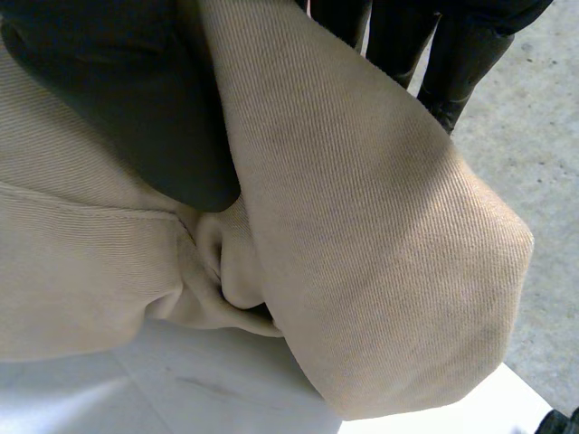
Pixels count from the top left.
checking depth order, the point at <142, 410> or the point at <261, 372> nearer the camera? Answer in a sentence.
Answer:
Depth-wise, of the point at <142, 410> and the point at <261, 372>, the nearer is the point at <142, 410>.
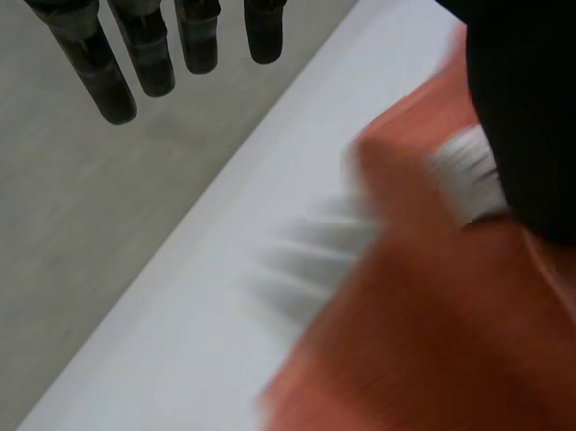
checking depth order, the point at <385, 107> or the point at <248, 187> nearer the camera? Answer in a sentence.
Answer:
Depth-wise, of the point at <385, 107> and the point at <248, 187>, the nearer is the point at <385, 107>.
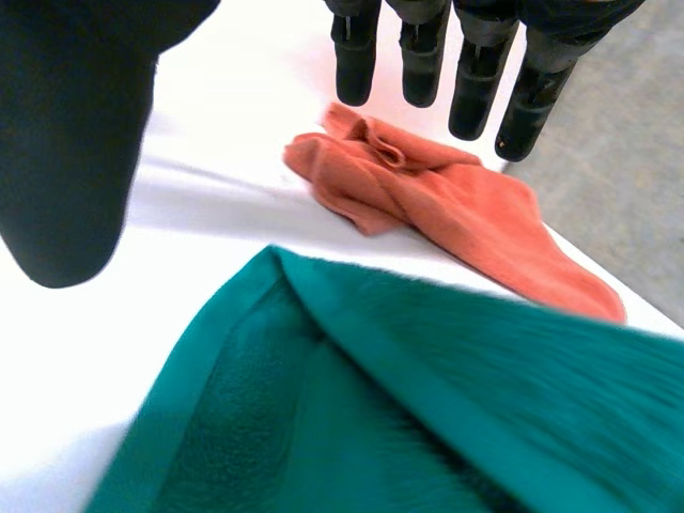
checking depth order, the point at <636, 248> or the point at <544, 168> nearer the camera? Answer in a sentence.
Answer:
Depth-wise, of the point at <636, 248> and the point at <544, 168>, the nearer is the point at <636, 248>.
